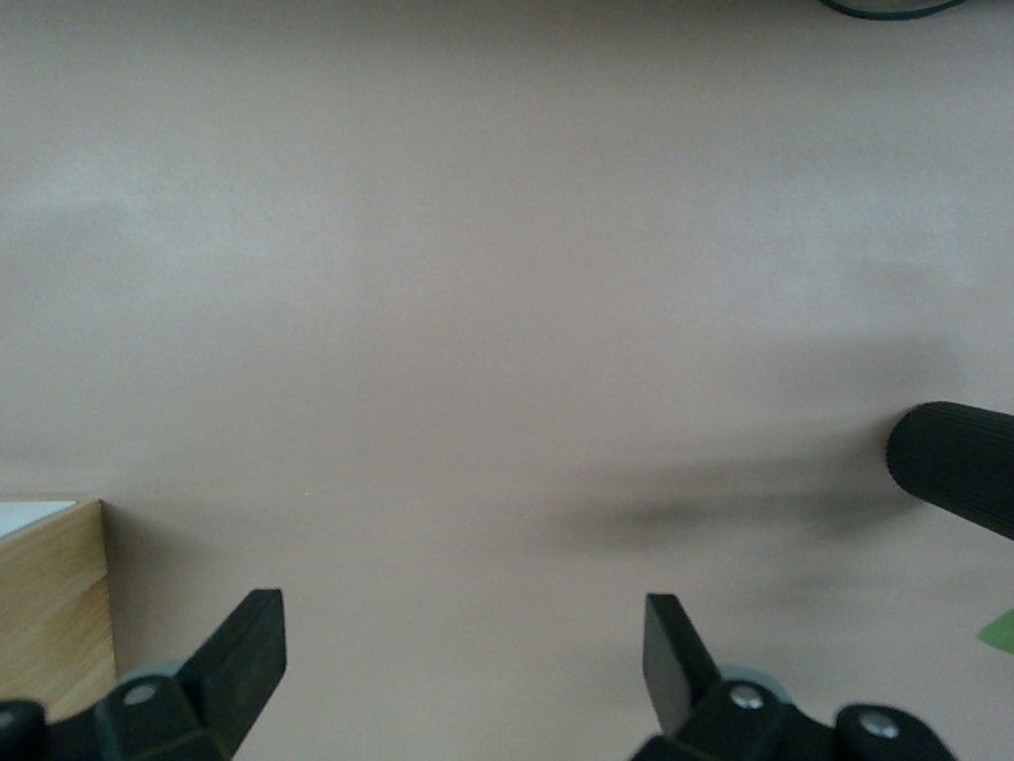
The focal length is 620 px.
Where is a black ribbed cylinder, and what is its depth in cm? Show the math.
Location: (948, 451)
Edges: (946, 510), (968, 406)
Size in the image = √((968 - 946)² + (510 - 406)²) = 106 px
True size ≈ 9.3 cm
Distance = focal length × true size / size in the image = 620 × 9.3 / 106 = 54.4 cm
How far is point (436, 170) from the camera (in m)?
0.546
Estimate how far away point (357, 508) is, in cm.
58.2
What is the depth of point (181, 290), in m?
0.553
